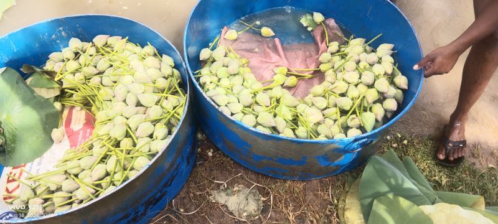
Any idea how wide the black flip flop sandal is? Tell me briefly.
The black flip flop sandal measures 0.11m across.
Estimate the camera's range to the pink cloth. Answer in a sentence.
The distance between the lens and the pink cloth is 2.18m.
Report the depth value at the black flip flop sandal. Answer in a sentence.
The camera depth at the black flip flop sandal is 2.08m.
